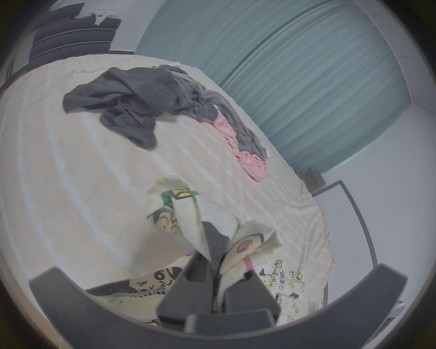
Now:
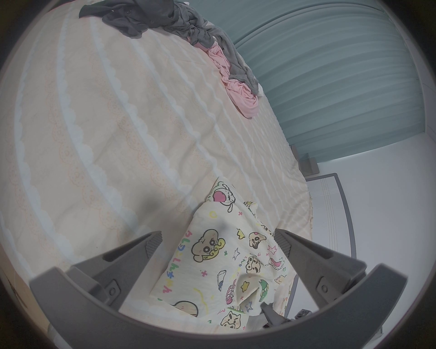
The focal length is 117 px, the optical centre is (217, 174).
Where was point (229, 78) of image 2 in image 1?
[240, 149]
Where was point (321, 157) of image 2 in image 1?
[323, 167]
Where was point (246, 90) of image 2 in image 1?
[257, 160]
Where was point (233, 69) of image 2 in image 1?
[241, 139]
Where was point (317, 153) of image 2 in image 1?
[318, 165]
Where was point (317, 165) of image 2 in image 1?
[322, 177]
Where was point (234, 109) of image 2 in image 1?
[251, 181]
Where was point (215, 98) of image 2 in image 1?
[238, 185]
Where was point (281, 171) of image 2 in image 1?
[294, 209]
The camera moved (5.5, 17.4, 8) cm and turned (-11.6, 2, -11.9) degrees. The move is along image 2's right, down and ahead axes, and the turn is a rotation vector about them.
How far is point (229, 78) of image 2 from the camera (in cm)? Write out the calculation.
In image 1: (240, 149)
Lens distortion: too large to triangulate
Depth ~ 33.4 cm
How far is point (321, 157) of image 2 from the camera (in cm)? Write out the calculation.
In image 1: (323, 167)
Lens distortion: too large to triangulate
Depth ~ 126.9 cm
